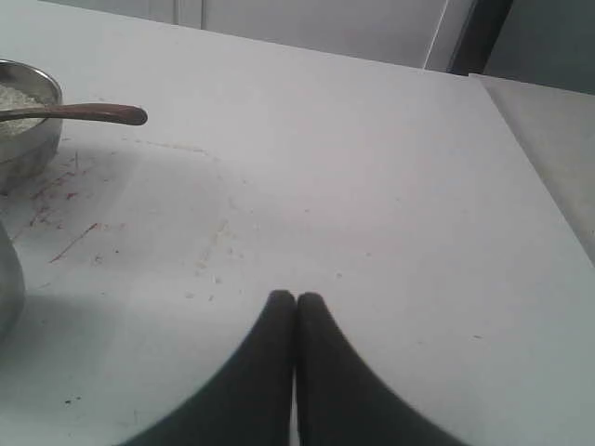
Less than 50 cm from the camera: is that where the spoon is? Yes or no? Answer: yes
